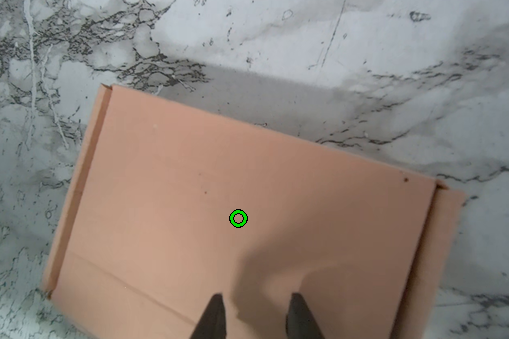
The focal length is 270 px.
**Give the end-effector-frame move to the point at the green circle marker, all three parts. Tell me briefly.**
Go 0.8 cm left, 2.5 cm up and 1.8 cm forward.

